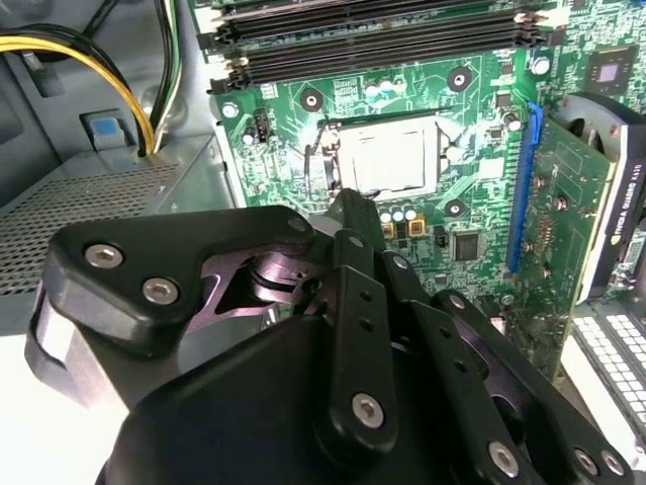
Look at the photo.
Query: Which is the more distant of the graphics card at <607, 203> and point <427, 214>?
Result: point <427, 214>
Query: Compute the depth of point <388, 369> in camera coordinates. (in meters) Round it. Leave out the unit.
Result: 0.07
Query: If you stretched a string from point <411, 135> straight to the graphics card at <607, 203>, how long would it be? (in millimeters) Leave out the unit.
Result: 95
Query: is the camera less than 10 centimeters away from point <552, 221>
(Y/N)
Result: N
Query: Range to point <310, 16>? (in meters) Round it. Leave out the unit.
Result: 0.18
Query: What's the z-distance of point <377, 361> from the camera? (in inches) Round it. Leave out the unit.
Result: 3
